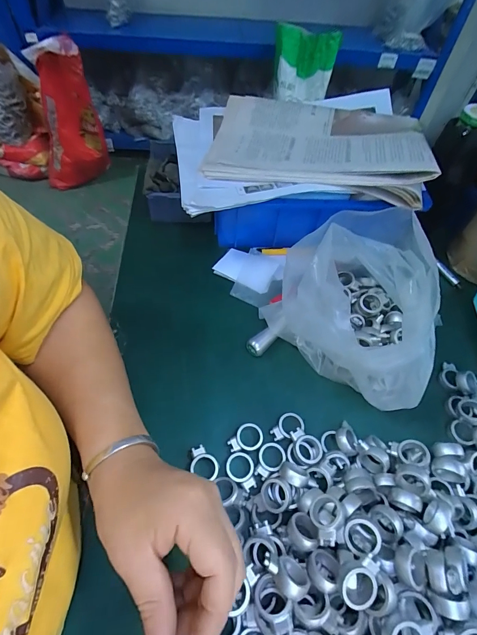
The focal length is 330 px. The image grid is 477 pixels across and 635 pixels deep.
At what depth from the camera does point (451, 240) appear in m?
0.480

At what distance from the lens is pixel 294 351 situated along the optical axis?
382mm

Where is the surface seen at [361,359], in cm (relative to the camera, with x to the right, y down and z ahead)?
(8.9, 3.1, 23.8)

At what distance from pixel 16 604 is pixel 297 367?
288 millimetres

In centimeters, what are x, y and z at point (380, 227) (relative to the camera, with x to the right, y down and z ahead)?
(14.7, -9.3, 33.8)

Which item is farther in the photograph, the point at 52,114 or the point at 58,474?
the point at 52,114

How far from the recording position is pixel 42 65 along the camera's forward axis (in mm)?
1704

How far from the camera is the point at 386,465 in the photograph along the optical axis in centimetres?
29.6

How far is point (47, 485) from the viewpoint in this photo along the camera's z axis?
0.190 metres

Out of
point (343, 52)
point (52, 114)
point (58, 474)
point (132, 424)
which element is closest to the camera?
point (58, 474)

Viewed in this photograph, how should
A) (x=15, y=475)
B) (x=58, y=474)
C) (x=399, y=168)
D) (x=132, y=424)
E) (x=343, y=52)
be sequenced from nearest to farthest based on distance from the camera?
(x=15, y=475) < (x=58, y=474) < (x=132, y=424) < (x=399, y=168) < (x=343, y=52)

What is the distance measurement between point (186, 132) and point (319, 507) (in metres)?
0.514

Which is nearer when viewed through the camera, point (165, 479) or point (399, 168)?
point (165, 479)

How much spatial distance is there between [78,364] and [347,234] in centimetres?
28.8

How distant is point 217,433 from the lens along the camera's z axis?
32.1cm

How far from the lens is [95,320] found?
296mm

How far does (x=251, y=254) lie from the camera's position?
1.481ft

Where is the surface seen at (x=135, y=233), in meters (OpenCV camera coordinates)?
(-0.151, -0.124, 0.481)

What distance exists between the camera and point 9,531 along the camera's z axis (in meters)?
0.169

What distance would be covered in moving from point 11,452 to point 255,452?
0.658 ft

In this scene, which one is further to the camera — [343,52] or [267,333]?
[343,52]

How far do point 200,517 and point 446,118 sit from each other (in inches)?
21.12

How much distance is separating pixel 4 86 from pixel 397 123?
7.799 ft
